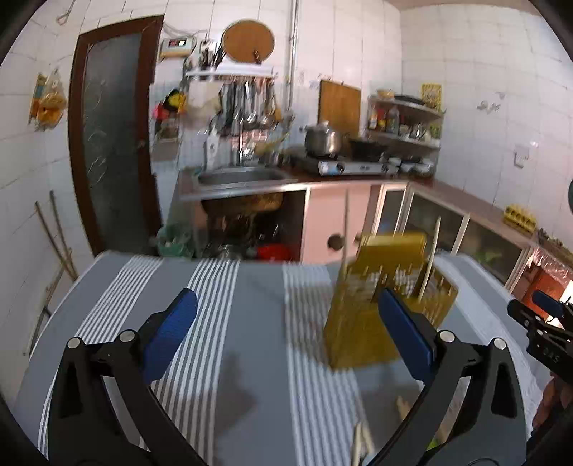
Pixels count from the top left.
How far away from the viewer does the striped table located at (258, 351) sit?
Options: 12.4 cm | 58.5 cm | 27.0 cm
27.0 cm

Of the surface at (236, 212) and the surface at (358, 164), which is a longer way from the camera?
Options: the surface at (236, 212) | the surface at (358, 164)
the surface at (358, 164)

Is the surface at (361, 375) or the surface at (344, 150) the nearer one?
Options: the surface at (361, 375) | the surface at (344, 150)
the surface at (361, 375)

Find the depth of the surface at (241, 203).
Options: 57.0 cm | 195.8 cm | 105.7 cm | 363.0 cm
105.7 cm

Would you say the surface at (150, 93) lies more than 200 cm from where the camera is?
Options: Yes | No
No

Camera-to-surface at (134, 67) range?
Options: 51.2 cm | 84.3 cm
84.3 cm

